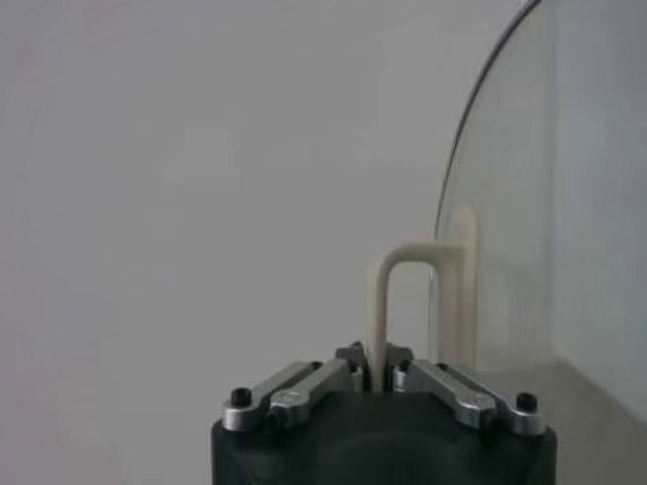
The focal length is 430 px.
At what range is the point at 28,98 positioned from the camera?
0.575 m

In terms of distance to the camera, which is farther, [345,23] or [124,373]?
[124,373]

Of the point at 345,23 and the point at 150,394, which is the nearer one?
the point at 345,23

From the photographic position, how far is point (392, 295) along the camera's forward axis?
0.570 m

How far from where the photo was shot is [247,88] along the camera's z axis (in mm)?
542

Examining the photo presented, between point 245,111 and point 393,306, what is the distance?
312 millimetres

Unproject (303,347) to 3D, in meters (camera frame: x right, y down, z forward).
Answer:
(-0.026, 0.143, 0.595)

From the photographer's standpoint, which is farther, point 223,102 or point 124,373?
point 124,373

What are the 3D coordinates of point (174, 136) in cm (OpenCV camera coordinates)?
(-18.7, -13.4, 56.2)

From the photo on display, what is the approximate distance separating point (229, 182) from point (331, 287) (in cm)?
18.9

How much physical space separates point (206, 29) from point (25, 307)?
0.452 m

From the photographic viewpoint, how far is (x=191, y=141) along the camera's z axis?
0.560 m

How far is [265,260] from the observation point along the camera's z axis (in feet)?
1.896

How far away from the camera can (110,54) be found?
1.812 ft

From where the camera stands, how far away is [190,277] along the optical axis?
0.594 meters

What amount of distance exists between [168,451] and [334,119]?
0.529 m

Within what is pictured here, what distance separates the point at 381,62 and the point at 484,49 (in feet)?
0.408

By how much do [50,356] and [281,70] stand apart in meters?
0.512

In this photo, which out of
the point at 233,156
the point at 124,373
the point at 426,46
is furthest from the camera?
the point at 124,373

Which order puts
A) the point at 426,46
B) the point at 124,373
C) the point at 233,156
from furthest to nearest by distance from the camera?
the point at 124,373 > the point at 233,156 > the point at 426,46

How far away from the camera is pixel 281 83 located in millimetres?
536

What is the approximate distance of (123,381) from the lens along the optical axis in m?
0.635

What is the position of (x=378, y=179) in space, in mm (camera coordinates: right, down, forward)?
(71, -79, 545)
